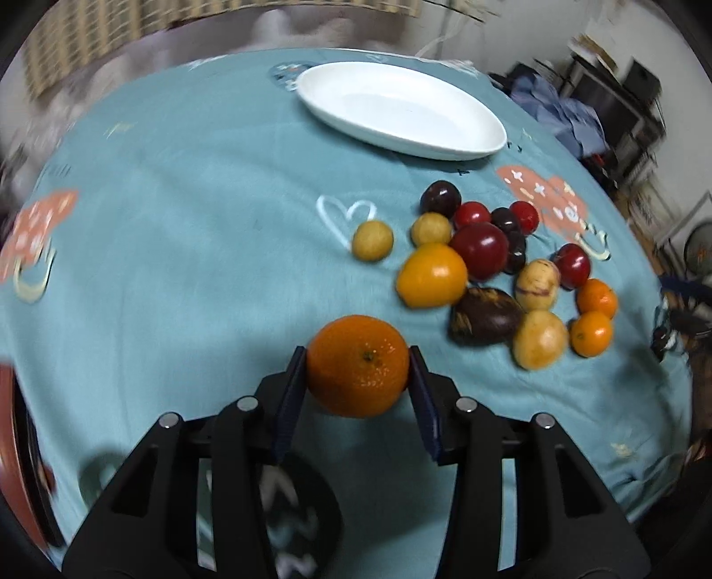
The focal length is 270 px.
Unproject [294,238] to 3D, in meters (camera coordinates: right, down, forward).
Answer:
(-0.039, -0.028, 0.171)

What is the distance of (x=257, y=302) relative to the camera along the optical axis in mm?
146

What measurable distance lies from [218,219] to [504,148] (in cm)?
34.4

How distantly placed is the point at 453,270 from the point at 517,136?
33.1 cm

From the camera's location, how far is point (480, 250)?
15.7cm

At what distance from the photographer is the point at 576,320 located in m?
0.17

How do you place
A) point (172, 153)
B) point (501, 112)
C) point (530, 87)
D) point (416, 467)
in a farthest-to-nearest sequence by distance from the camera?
point (530, 87), point (501, 112), point (172, 153), point (416, 467)

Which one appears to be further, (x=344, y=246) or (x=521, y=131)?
(x=521, y=131)

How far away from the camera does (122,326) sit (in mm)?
119

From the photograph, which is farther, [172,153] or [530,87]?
[530,87]

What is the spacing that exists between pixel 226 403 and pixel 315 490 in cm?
6.1

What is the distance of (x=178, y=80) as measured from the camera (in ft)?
0.94

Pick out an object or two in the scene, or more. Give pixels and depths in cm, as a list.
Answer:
- empty white oval plate (400, 109): 28.8 cm
- lone yellow fruit (372, 240): 16.1 cm
- orange mandarin (358, 364): 9.1 cm

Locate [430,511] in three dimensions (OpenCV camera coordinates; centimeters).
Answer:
(3.9, 11.8, 10.0)

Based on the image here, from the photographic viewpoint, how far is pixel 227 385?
0.12 m

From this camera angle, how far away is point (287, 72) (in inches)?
11.88

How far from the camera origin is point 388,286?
0.17 m

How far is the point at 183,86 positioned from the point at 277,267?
0.38 metres
